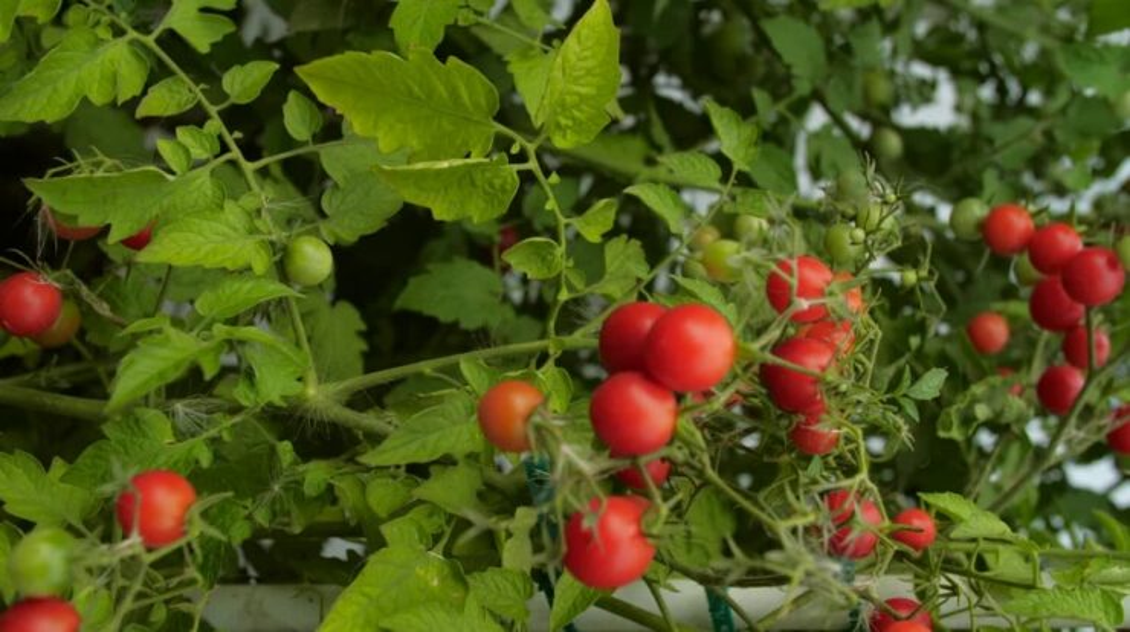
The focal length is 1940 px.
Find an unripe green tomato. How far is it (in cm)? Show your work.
Position in the image: (41, 562)
Edge pixels: (23, 596), (60, 528)
Size in pixels = sqrt((60 - 23)^2 + (596 - 528)^2) = 77 px
Actual size ≈ 2.2 cm
Distance = focal length * actual size / size in pixels = 1940 * 2.2 / 77 = 55.4 cm
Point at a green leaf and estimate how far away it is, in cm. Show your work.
Position in the image: (410, 101)
Edge pixels: (297, 70), (492, 124)
Size in pixels = sqrt((492 - 297)^2 + (124 - 70)^2) = 202 px
Actual size ≈ 6.7 cm
Distance = focal length * actual size / size in pixels = 1940 * 6.7 / 202 = 64.3 cm
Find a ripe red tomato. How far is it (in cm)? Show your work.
Position in the image: (689, 348)
Edge pixels: (648, 368), (732, 328)
Size in pixels = sqrt((732 - 648)^2 + (368 - 328)^2) = 93 px
Actual size ≈ 2.6 cm
Distance = focal length * actual size / size in pixels = 1940 * 2.6 / 93 = 54.2 cm
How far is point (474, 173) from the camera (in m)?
0.649
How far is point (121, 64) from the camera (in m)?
0.715
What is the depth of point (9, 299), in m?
0.727
